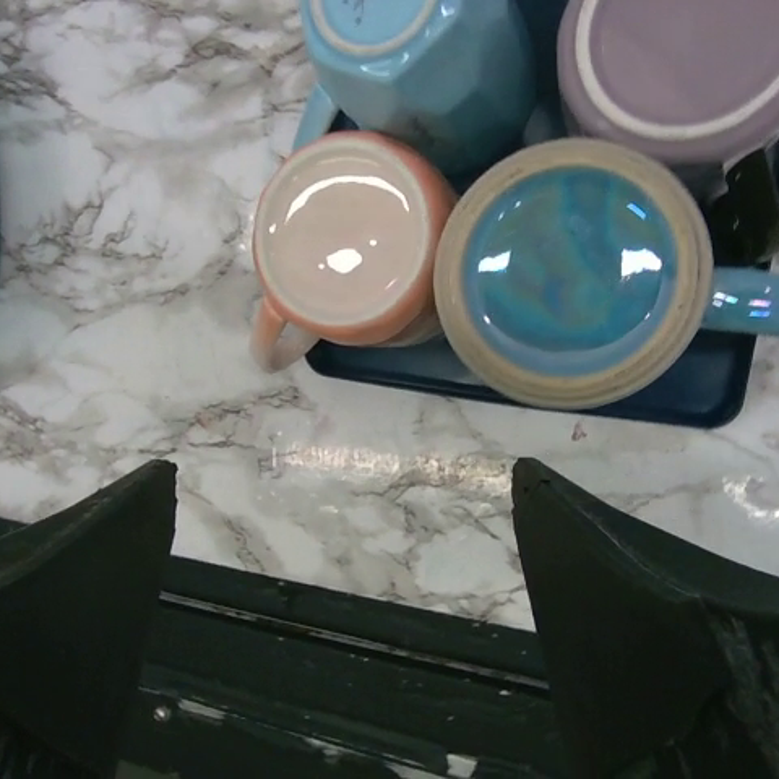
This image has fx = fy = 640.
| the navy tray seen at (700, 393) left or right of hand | right |
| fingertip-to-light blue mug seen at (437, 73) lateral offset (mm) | 31 right |
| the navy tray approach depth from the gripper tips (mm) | 103 |
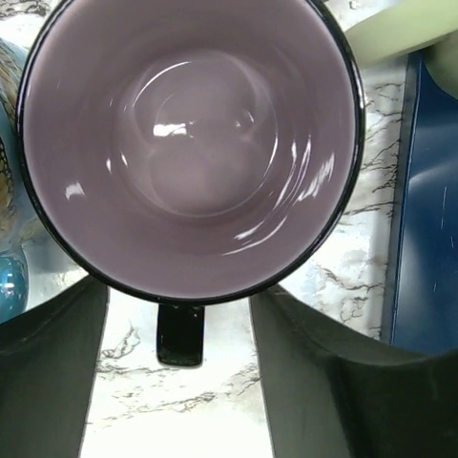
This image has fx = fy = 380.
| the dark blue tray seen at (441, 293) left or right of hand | right |
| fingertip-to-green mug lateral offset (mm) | 84 right |
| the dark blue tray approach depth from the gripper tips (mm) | 17 |
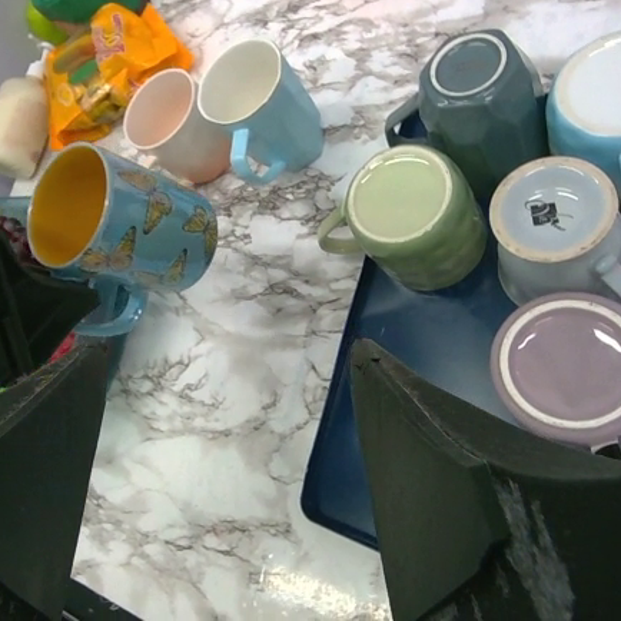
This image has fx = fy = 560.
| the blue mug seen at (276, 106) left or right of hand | right |
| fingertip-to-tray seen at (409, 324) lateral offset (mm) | 133 right |
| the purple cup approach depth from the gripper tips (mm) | 73 |
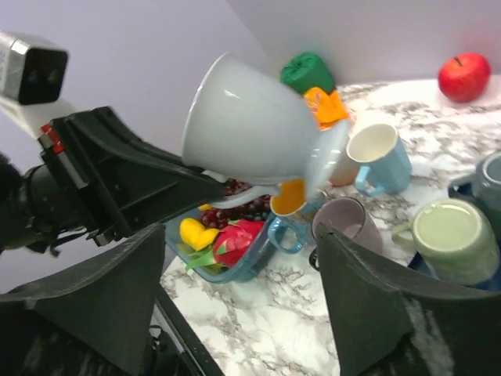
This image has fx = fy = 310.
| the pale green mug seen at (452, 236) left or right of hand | right |
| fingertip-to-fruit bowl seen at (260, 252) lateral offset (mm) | 22 right |
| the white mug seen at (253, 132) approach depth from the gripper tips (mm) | 68 |
